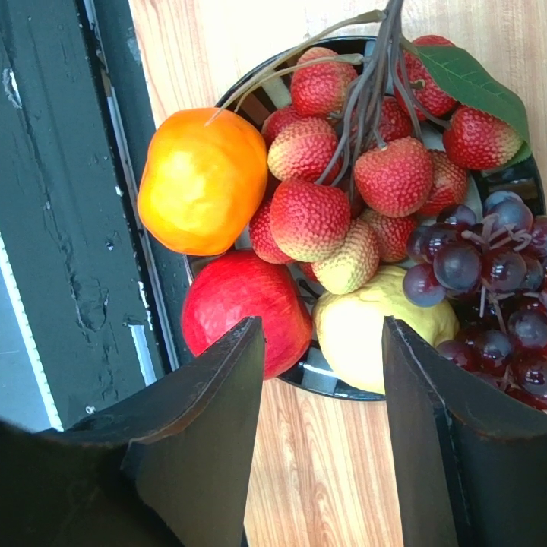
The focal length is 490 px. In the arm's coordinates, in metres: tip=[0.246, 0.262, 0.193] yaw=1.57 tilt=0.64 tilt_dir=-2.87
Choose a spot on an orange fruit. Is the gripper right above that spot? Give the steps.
Orange fruit: pixel (205, 169)
Going straight down, the gripper lands at: (364, 251)
Gap right in the picture: about -0.077 m
Gap up in the picture: about 0.042 m
Picture right, in the arm's axes = (cos(yaw), sin(yaw)) = (cos(1.57), sin(1.57)) = (0.001, 1.000)
Picture up, in the arm's axes = (-sin(yaw), cos(yaw)) = (-1.000, 0.001)
Move = gap right * picture right + gap up * picture up = -0.077 * (0.001, 1.000) + 0.042 * (-1.000, 0.001) = (-0.042, -0.077) m
New position = tip + move = (0.246, 0.262) + (-0.042, -0.077) = (0.204, 0.185) m
Length of the move = sqrt((-0.042)^2 + (-0.077)^2) = 0.088 m
Lined up (within 0.02 m)? 0.088 >= 0.02, so no
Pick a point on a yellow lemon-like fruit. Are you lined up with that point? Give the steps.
Yellow lemon-like fruit: pixel (347, 314)
Going straight down, the gripper lands at: (364, 251)
Gap right in the picture: about -0.009 m
Gap up in the picture: about -0.034 m
Picture right, in the arm's axes = (cos(yaw), sin(yaw)) = (cos(1.57), sin(1.57)) = (0.001, 1.000)
Picture up, in the arm's axes = (-sin(yaw), cos(yaw)) = (-1.000, 0.001)
Move = gap right * picture right + gap up * picture up = -0.009 * (0.001, 1.000) + (-0.034) * (-1.000, 0.001) = (0.034, -0.009) m
New position = tip + move = (0.246, 0.262) + (0.034, -0.009) = (0.280, 0.253) m
Length of the move = sqrt(0.034^2 + (-0.009)^2) = 0.035 m
Lined up (within 0.02 m)? 0.035 >= 0.02, so no
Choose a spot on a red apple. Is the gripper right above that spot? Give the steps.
Red apple: pixel (242, 287)
Going straight down, the gripper lands at: (364, 251)
Gap right in the picture: about -0.065 m
Gap up in the picture: about -0.021 m
Picture right, in the arm's axes = (cos(yaw), sin(yaw)) = (cos(1.57), sin(1.57)) = (0.001, 1.000)
Picture up, in the arm's axes = (-sin(yaw), cos(yaw)) = (-1.000, 0.001)
Move = gap right * picture right + gap up * picture up = -0.065 * (0.001, 1.000) + (-0.021) * (-1.000, 0.001) = (0.021, -0.065) m
New position = tip + move = (0.246, 0.262) + (0.021, -0.065) = (0.267, 0.197) m
Length of the move = sqrt(0.021^2 + (-0.065)^2) = 0.068 m
Lined up (within 0.02 m)? 0.068 >= 0.02, so no
